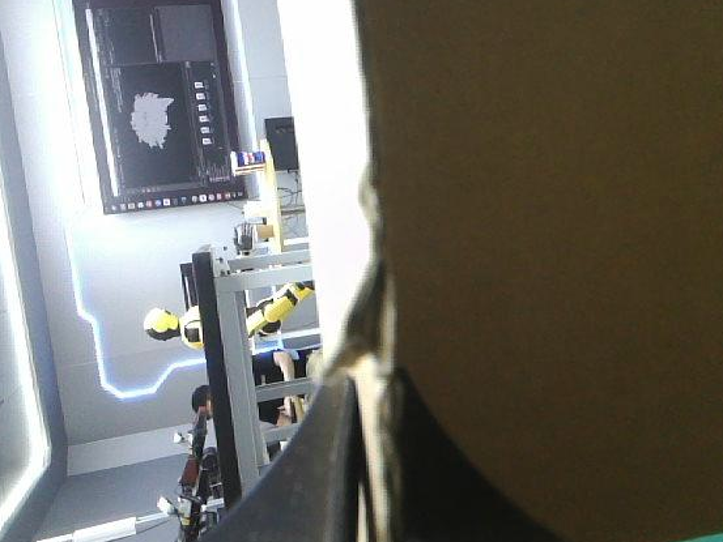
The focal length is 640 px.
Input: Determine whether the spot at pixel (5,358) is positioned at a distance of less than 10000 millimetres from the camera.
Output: Yes.
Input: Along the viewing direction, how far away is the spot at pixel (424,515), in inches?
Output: 2.9 inches.
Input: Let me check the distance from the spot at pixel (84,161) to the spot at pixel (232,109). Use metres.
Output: 1.126 metres.
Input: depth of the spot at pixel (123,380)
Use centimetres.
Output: 496.8 centimetres.
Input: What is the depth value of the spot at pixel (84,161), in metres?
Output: 4.688 metres.
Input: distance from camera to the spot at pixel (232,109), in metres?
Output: 4.850 metres.
